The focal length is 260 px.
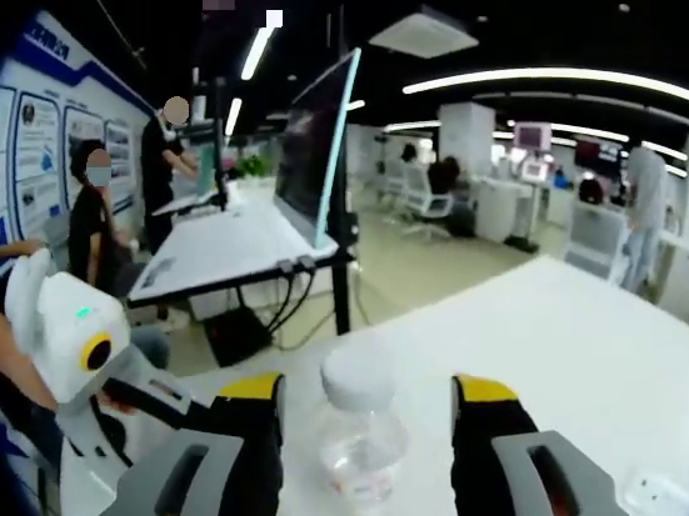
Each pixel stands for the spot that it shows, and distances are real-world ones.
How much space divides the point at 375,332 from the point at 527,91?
565.2 centimetres

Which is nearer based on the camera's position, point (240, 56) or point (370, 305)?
point (370, 305)

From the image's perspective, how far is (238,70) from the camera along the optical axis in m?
3.336

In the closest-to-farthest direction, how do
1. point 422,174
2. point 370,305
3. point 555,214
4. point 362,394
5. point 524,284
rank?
1. point 362,394
2. point 524,284
3. point 370,305
4. point 422,174
5. point 555,214

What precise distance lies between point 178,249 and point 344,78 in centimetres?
33.8

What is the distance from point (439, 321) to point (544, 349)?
188 millimetres

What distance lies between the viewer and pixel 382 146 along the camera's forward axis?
4939mm

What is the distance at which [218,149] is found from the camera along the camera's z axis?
1117 millimetres

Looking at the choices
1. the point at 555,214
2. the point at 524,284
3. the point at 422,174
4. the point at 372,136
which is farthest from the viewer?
the point at 372,136

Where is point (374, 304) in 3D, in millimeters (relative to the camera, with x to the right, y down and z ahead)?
(217, 337, 1899)

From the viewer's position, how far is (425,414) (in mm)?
248

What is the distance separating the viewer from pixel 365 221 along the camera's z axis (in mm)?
3990

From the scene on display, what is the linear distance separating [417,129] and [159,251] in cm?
577.1

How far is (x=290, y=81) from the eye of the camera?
13.373ft

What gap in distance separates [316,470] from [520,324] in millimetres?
394

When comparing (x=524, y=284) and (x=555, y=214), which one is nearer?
(x=524, y=284)

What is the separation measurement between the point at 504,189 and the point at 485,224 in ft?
1.755

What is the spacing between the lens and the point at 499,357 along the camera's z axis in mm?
313

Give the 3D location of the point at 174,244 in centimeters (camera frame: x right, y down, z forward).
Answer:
(-29.0, -2.4, 38.4)

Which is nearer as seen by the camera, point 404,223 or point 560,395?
point 560,395

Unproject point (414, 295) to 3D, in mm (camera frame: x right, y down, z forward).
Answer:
(538, 290, 1981)

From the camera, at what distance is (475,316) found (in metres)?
0.415

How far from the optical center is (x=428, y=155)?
4.966 meters
